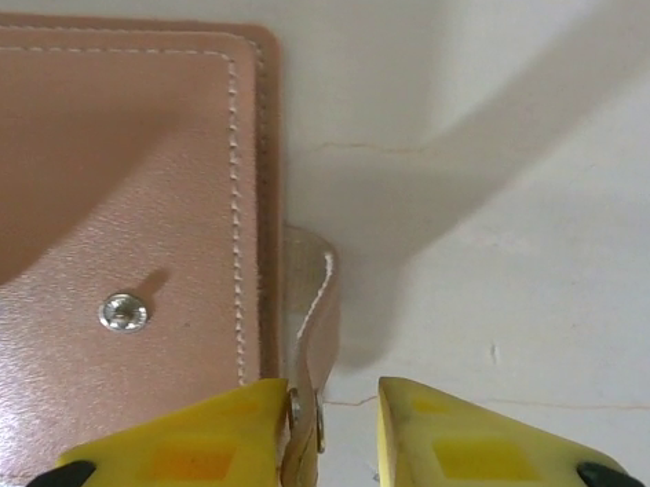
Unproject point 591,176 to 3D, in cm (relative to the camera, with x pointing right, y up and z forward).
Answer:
(5.2, 1.3, 10.5)

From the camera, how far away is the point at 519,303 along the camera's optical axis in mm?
119

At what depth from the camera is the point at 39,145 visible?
0.09 m

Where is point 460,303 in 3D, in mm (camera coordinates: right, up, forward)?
(30, -13, 120)

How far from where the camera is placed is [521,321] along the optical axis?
0.12 m

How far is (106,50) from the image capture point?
0.282 ft

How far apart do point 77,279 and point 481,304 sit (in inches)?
3.29

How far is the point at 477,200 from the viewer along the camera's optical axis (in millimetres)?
109

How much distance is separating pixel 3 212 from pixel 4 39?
31mm

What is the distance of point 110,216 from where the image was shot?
0.10 m

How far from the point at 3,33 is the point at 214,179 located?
42 millimetres

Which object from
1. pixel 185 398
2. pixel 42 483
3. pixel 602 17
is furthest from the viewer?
pixel 185 398

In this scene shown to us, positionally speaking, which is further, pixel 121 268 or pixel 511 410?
pixel 511 410

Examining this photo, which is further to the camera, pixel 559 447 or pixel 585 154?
pixel 585 154

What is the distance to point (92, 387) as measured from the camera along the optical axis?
0.379 ft

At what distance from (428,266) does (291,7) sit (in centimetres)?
5.9

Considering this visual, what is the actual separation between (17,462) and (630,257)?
14.6 centimetres

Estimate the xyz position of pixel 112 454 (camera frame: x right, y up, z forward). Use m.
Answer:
(-0.026, -0.026, 0.067)

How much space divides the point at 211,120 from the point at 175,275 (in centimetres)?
3.1

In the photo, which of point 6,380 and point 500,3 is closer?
point 500,3

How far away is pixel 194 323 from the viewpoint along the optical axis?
0.353ft

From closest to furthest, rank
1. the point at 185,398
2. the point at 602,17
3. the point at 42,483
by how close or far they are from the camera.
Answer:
the point at 42,483 → the point at 602,17 → the point at 185,398

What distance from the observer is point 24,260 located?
102 mm
